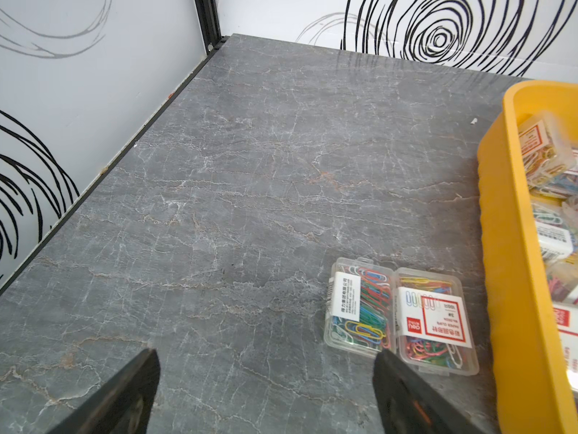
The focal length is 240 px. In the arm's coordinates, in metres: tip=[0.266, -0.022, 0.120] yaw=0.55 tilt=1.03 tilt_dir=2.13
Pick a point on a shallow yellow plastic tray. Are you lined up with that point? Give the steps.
Shallow yellow plastic tray: pixel (534, 392)
Where the gripper would land if lowered straight down: (268, 370)
Offset right in the image ≈ 0.154 m
Offset up in the image ≈ -0.013 m
Image right, in the arm's axes = (cos(yaw), sin(yaw)) = (cos(0.55), sin(0.55)) = (0.853, 0.523)
Image up, in the arm's axes = (-sin(yaw), cos(yaw)) = (-0.523, 0.853)
Move = offset right × image right + offset up × image up = 0.154 × (0.853, 0.523) + (-0.013) × (-0.523, 0.853) = (0.138, 0.069) m
Goal = tip + move = (0.266, -0.022) + (0.138, 0.069) = (0.404, 0.047) m
Distance to move = √(0.138² + 0.069²) = 0.154 m
Lined up (within 0.02 m)? 0.154 ≥ 0.02, so no
